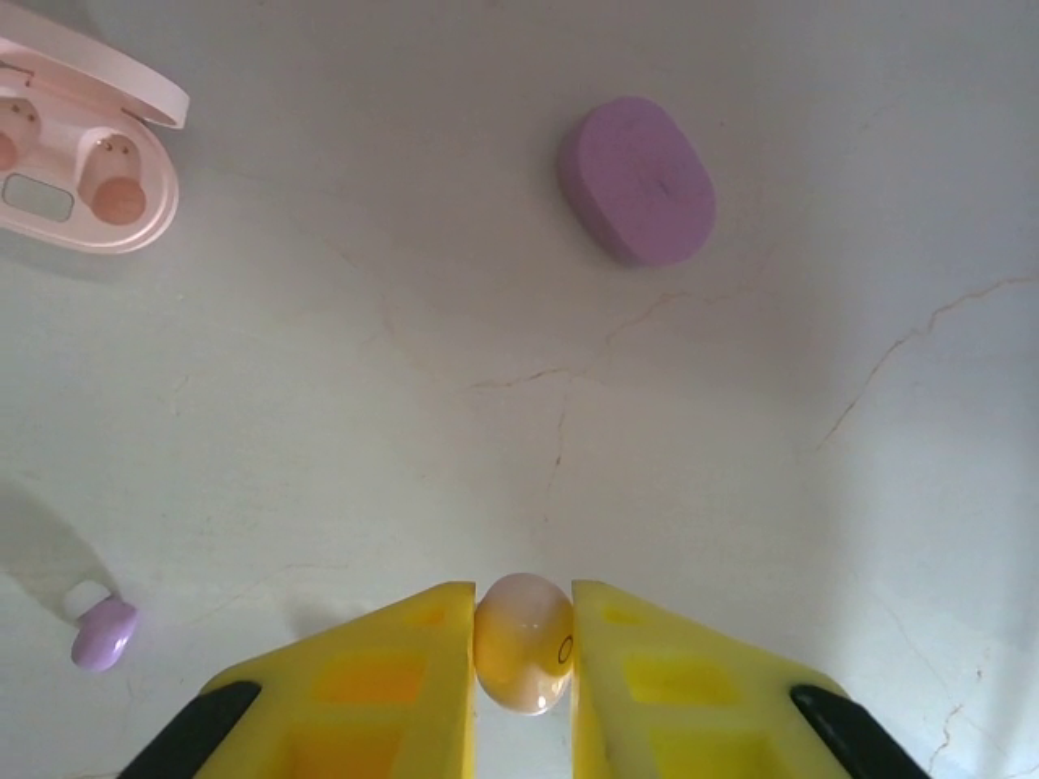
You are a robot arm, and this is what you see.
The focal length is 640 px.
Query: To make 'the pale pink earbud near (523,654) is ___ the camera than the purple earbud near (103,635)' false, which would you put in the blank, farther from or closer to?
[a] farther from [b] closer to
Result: a
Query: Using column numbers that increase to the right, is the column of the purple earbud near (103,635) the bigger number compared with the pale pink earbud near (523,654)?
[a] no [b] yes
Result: a
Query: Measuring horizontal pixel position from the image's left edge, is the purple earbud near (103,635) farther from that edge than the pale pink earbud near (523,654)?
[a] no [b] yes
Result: a
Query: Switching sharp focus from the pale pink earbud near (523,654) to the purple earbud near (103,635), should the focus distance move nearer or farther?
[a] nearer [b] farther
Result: b
